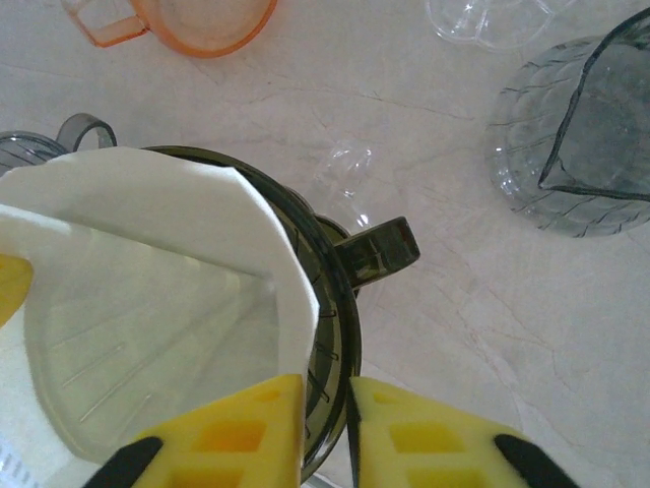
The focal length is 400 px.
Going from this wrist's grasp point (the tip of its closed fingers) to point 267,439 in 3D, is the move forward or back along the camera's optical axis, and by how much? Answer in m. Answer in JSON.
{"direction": "back", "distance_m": 0.029}

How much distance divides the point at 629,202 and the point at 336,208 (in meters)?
0.16

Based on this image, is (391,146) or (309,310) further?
(391,146)

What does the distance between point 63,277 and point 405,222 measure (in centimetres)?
10.3

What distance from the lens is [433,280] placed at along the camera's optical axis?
26.3cm

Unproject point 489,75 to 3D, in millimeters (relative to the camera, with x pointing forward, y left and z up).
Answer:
(247, -105, 106)

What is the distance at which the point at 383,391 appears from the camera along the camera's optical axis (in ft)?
0.26

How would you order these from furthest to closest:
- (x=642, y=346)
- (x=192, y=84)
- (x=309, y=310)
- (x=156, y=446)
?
(x=192, y=84) → (x=642, y=346) → (x=309, y=310) → (x=156, y=446)

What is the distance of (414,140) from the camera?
0.26 m

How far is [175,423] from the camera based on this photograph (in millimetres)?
68

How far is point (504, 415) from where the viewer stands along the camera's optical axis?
26.1 centimetres

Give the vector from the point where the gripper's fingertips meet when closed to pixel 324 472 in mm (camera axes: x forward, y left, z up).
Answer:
(195, -2, -129)

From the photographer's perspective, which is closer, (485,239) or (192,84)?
(485,239)

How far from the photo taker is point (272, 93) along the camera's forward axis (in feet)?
0.90

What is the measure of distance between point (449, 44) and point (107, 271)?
0.777 feet

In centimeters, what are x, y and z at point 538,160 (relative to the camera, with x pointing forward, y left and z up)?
(19.7, -10.8, 4.2)

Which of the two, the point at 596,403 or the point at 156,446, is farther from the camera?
the point at 596,403

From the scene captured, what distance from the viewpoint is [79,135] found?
22.1 centimetres

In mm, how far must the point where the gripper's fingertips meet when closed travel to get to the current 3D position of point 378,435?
30

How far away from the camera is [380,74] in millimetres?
259

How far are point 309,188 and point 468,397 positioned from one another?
176 mm

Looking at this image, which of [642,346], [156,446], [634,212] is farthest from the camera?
[642,346]

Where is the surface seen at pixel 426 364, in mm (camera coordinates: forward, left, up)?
(268, -71, -80)

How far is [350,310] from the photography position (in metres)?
0.10

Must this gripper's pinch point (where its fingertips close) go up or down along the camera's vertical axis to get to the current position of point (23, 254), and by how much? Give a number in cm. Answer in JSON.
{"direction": "up", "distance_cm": 3.2}

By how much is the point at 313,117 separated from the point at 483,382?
21.0 centimetres

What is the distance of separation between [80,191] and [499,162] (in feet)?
0.69
